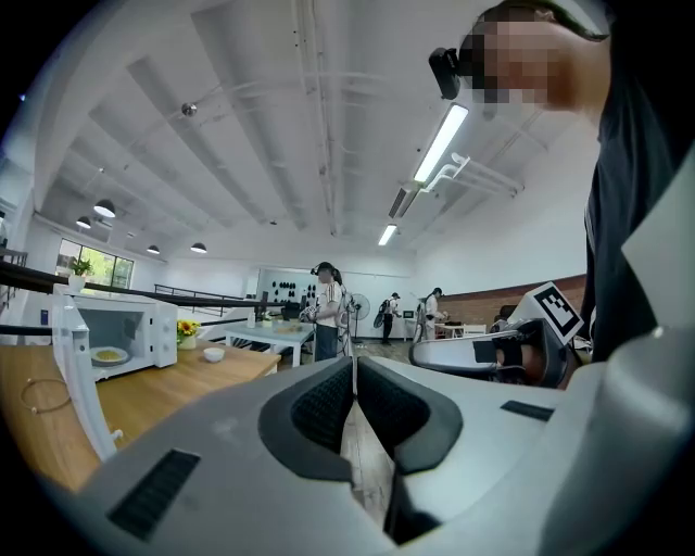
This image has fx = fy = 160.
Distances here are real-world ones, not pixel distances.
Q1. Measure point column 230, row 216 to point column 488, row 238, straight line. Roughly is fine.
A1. 6.8 m

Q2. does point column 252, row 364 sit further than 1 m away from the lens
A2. No

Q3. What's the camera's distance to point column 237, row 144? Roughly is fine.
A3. 2.1 m

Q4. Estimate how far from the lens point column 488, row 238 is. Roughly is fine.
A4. 2.5 m

